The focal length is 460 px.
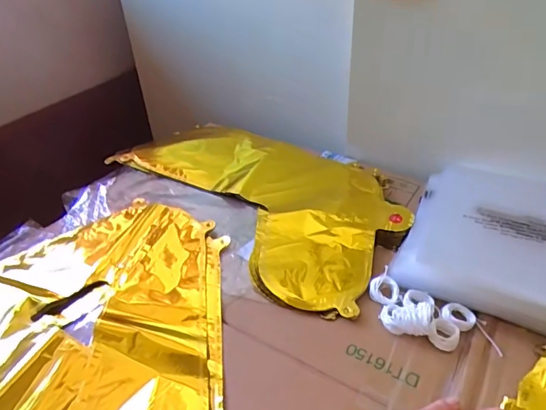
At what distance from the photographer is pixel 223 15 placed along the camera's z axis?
918 millimetres

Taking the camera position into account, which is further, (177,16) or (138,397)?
(177,16)

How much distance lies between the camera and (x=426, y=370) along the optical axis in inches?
15.17

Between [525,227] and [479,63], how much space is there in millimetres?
335

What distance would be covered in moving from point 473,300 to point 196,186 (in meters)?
0.37

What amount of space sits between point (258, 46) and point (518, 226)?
645 mm

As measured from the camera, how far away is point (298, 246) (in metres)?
0.50

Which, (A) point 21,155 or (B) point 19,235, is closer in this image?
(B) point 19,235

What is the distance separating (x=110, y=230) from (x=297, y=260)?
9.32 inches

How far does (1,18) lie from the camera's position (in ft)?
3.10

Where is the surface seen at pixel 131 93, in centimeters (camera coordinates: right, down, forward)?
(-35.7, -28.3, 115.6)

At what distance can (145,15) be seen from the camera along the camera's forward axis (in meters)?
0.90

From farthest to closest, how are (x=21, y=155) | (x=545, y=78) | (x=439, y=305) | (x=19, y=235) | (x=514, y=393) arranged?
(x=21, y=155)
(x=545, y=78)
(x=19, y=235)
(x=439, y=305)
(x=514, y=393)

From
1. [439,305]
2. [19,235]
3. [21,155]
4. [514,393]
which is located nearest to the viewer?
[514,393]

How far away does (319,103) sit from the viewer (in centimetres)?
96.5

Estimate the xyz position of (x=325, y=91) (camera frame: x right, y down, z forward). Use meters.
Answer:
(0.109, -0.237, 0.949)

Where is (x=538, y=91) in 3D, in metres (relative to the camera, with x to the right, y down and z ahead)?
(0.400, -0.171, 0.689)

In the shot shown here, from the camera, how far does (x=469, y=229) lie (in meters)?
0.49

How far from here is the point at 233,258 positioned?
0.50m

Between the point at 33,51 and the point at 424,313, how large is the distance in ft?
3.42

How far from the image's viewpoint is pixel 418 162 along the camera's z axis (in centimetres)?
74.9

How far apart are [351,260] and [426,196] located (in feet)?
0.45

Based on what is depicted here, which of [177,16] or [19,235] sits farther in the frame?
[177,16]
